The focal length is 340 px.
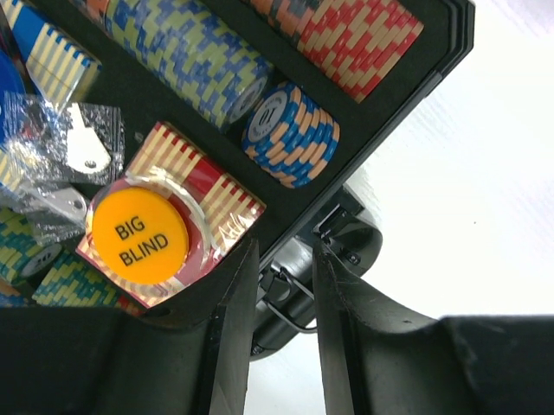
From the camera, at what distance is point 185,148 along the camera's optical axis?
0.16 m

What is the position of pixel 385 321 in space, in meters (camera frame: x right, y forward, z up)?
(0.021, 0.068, -0.023)

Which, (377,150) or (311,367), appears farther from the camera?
(311,367)

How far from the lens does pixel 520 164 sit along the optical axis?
0.19 meters

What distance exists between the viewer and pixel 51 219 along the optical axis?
0.18 m

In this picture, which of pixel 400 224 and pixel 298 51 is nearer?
pixel 298 51

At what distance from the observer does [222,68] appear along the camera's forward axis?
139 mm

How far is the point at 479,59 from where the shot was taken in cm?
18.2

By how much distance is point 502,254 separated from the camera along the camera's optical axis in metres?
0.21

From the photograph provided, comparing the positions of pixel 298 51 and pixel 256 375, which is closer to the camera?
pixel 298 51

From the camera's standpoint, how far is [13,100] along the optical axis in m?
0.15

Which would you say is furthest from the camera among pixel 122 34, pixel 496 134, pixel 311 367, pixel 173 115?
pixel 311 367

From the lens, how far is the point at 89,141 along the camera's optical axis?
165 millimetres

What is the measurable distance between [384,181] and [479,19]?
0.10 m

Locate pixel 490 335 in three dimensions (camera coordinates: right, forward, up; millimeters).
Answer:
(20, 32, -12)

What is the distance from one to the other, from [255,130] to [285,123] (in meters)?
0.02

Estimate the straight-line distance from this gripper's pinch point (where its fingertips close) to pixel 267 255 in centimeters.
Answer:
2.7

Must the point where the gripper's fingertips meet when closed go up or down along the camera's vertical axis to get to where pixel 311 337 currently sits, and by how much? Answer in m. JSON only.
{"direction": "down", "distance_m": 0.075}

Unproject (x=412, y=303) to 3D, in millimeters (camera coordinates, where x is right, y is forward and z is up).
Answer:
(89, 227, -65)

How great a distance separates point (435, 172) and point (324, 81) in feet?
0.32

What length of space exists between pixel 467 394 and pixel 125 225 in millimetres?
158

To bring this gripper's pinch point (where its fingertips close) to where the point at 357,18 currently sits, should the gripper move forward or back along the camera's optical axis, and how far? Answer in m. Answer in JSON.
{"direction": "back", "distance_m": 0.023}

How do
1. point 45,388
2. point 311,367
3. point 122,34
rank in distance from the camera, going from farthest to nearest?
point 311,367 → point 122,34 → point 45,388

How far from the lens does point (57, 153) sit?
163 mm

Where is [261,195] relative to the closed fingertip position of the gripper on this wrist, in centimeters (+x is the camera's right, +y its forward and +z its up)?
(-1.1, 1.8, 2.5)

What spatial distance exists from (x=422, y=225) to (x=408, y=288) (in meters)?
0.04
